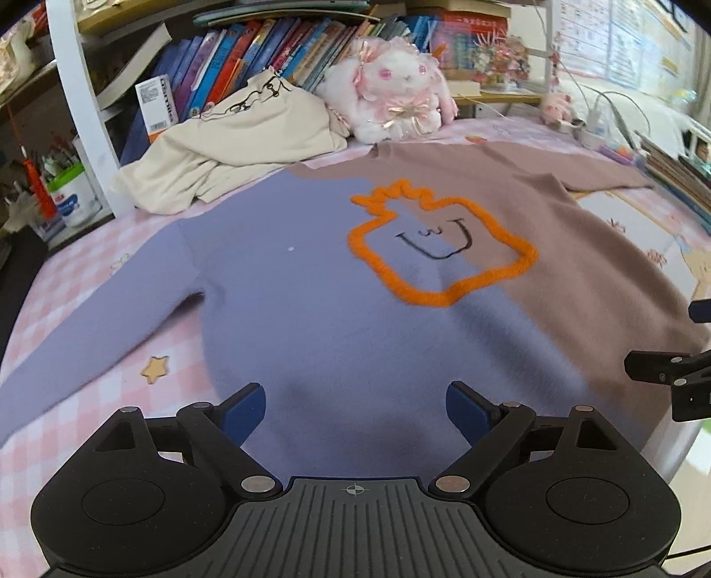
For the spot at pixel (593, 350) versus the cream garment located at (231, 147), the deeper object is the cream garment located at (231, 147).
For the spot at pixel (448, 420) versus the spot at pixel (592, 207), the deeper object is the spot at pixel (592, 207).
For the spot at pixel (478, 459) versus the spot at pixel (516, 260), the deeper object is the spot at pixel (516, 260).
